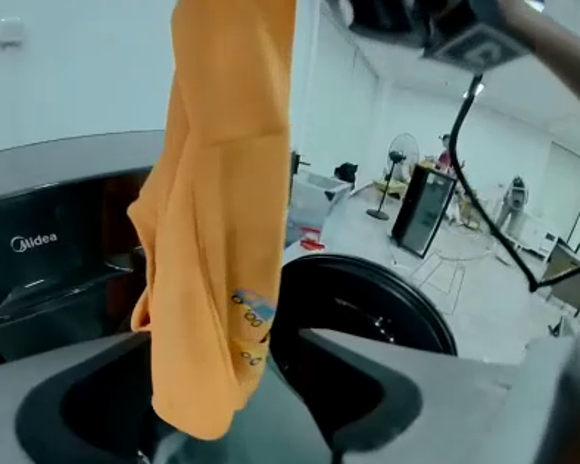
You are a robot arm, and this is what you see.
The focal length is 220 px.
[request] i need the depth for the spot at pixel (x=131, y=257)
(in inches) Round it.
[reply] 8 in.
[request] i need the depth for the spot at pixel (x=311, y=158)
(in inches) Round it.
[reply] 105 in.
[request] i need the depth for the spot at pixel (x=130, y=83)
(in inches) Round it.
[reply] 24 in.
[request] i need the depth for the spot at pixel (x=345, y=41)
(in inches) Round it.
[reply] 94 in.
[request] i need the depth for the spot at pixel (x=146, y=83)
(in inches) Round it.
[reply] 27 in.
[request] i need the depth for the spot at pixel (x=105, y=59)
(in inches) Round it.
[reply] 19 in.
